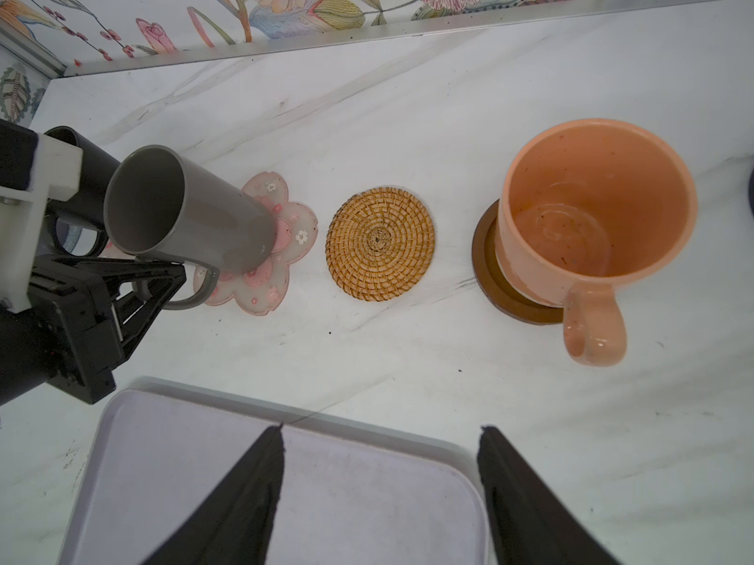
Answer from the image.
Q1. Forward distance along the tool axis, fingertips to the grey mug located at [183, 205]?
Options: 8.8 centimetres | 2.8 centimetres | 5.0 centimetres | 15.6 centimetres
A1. 15.6 centimetres

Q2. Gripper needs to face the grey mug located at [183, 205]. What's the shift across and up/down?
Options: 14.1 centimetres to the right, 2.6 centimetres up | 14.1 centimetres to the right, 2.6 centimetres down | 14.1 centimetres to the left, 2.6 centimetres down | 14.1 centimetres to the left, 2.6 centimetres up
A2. 14.1 centimetres to the left, 2.6 centimetres up

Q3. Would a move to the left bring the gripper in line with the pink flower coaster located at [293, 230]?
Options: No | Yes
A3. Yes

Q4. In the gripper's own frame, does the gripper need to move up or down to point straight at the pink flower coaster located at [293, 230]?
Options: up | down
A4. down

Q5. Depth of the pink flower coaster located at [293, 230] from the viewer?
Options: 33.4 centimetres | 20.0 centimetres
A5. 33.4 centimetres

